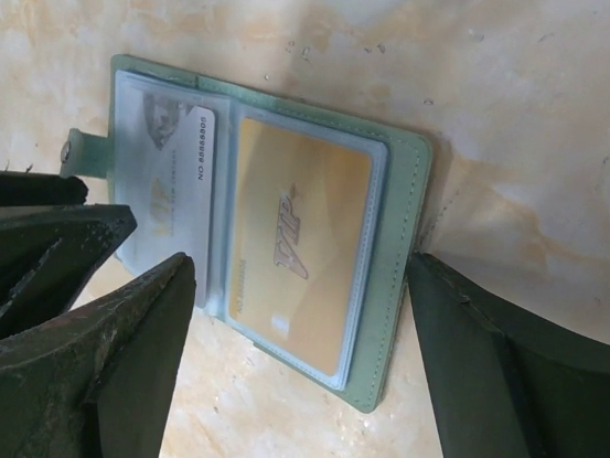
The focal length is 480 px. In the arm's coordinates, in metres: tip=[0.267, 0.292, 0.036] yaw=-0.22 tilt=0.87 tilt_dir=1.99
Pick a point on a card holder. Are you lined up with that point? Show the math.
Card holder: pixel (298, 237)
Where the gripper would land if lowered vertically: (340, 245)
Error right in the picture ≈ -0.018 m
Error up in the picture ≈ 0.000 m
Picture right, in the arm's axes = (cos(yaw), sin(yaw)) = (cos(-0.22), sin(-0.22)) = (0.976, -0.218)
Picture up, in the arm's axes = (-sin(yaw), cos(yaw)) = (0.218, 0.976)
Move = error right * picture right + error up * picture up = -0.018 * (0.976, -0.218) + 0.000 * (0.218, 0.976) = (-0.018, 0.004) m
Goal = tip + move = (0.267, 0.292) + (-0.018, 0.004) = (0.249, 0.296) m
Distance to move = sqrt((-0.018)^2 + 0.004^2) = 0.018 m
Lined up (within 0.02 m)? 0.018 < 0.02, so yes
